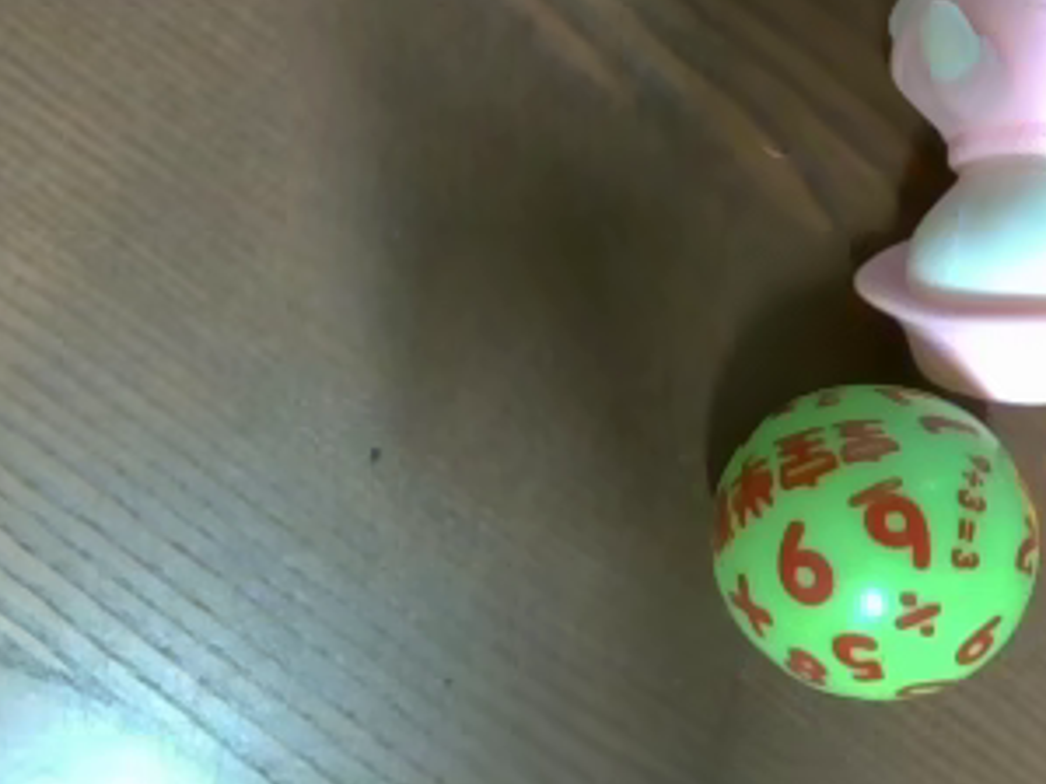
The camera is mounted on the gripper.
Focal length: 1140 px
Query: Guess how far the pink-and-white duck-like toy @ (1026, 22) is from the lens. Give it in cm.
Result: 23.5
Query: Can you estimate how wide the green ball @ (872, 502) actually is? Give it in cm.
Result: 6.1
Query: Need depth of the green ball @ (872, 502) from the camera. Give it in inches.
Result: 8.3
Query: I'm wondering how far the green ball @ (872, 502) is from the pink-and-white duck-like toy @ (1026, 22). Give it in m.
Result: 0.108
